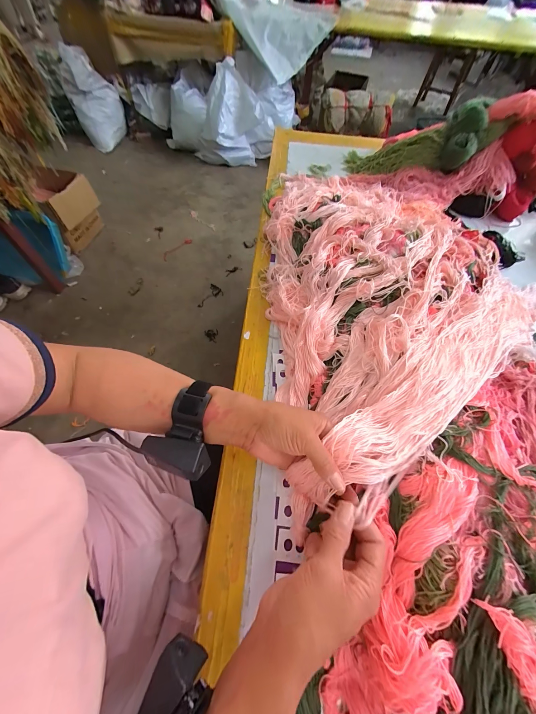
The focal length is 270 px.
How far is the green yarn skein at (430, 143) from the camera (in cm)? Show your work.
Edges: (346, 168), (493, 103)
True size ≈ 40.0 cm
Apparent size = √((493 − 346)² + (168 − 103)²) = 161 px
Depth = focal length × true size ÷ apparent size = 270 × 40.0 ÷ 161 = 67.1 cm
